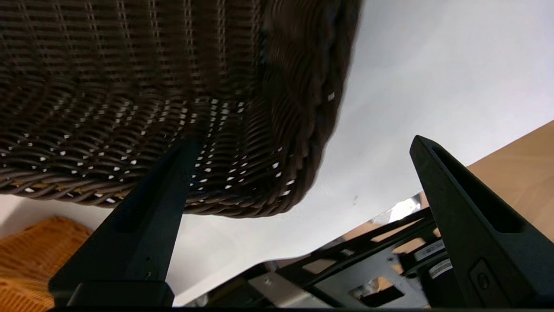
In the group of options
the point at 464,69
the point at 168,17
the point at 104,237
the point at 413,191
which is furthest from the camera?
the point at 413,191

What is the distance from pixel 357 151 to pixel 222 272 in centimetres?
23.9

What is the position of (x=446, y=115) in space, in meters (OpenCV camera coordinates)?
(0.154, -0.037, 0.254)

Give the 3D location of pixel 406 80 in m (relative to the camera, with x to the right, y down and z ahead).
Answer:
(0.112, -0.066, 0.242)

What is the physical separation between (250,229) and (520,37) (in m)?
0.310

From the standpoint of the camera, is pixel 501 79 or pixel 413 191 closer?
pixel 501 79

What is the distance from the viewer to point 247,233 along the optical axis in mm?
336

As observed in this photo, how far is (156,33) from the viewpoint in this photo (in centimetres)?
18.5

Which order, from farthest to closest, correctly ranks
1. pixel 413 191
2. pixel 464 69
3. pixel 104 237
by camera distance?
1. pixel 413 191
2. pixel 464 69
3. pixel 104 237

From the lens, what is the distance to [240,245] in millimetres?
345

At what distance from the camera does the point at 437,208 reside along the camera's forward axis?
10.5 centimetres

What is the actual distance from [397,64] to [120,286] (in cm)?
24.6

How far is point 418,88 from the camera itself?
244 millimetres

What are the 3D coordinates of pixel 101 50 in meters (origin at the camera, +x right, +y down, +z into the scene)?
(-0.119, -0.072, 0.188)

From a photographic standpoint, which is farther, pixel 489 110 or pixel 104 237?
pixel 489 110

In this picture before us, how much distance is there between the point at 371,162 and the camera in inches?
11.06

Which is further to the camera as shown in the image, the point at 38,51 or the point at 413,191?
the point at 413,191

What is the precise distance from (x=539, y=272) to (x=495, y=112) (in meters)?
0.236

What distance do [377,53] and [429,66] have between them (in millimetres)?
47

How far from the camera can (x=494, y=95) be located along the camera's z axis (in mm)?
243

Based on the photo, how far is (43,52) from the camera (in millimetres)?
187

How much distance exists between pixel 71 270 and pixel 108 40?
0.560ft

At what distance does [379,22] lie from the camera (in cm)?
22.3
